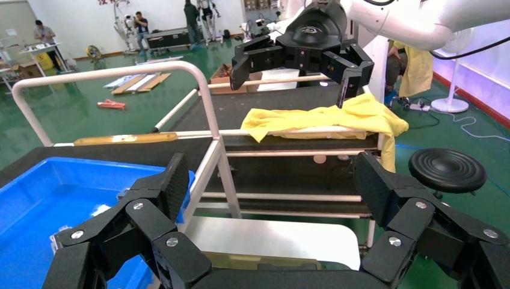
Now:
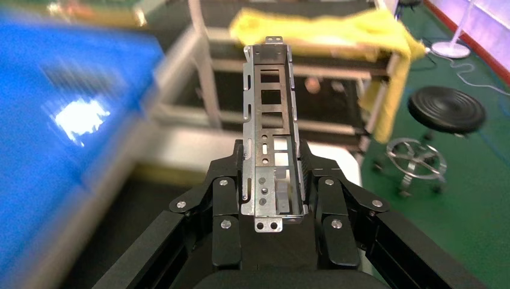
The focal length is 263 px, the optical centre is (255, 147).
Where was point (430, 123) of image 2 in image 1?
[433, 185]
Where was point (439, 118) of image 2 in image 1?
[440, 179]
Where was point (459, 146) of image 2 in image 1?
[476, 199]
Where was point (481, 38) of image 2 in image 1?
[476, 92]
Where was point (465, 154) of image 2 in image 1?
[484, 207]
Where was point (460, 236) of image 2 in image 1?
out of view
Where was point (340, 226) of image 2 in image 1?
on the gripper
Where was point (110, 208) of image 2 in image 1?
out of view
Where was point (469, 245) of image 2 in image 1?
out of view
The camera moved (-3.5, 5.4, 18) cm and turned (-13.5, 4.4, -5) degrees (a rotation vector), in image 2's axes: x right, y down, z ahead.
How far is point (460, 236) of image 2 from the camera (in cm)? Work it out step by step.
In image 1: out of view, so can't triangulate
Depth by eye: about 143.4 cm
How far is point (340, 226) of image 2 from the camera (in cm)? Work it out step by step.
In image 1: it moves with the camera, so can't triangulate
Depth by eye: about 9.8 cm
